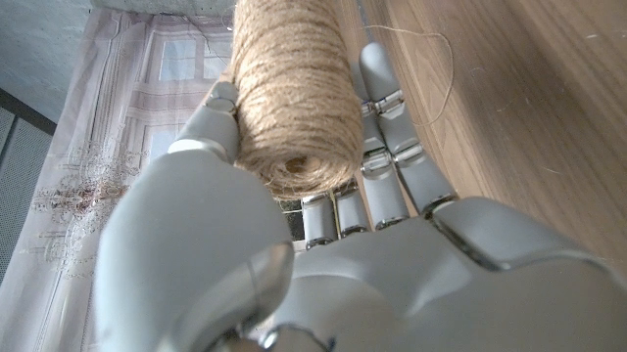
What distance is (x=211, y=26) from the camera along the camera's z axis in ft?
2.73

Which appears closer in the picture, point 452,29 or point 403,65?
point 452,29

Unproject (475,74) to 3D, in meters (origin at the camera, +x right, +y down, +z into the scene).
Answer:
(0.196, -0.116, 0.256)

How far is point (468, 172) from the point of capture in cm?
27.5

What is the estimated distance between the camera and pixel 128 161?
59.3cm

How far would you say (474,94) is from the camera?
0.26 m

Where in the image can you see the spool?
(295,93)

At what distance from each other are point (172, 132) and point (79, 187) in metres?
0.25

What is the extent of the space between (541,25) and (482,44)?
0.183 feet

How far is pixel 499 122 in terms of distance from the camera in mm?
233

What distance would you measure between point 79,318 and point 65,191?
11.35 inches

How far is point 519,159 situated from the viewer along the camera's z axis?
0.22 metres

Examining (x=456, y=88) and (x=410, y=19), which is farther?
(x=410, y=19)

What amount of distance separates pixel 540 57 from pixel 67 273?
0.83m

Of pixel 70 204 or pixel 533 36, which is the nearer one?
pixel 533 36

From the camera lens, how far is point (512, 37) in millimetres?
215

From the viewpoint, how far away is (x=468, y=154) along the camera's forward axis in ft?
0.90

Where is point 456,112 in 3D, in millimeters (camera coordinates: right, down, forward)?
(194, -83, 287)
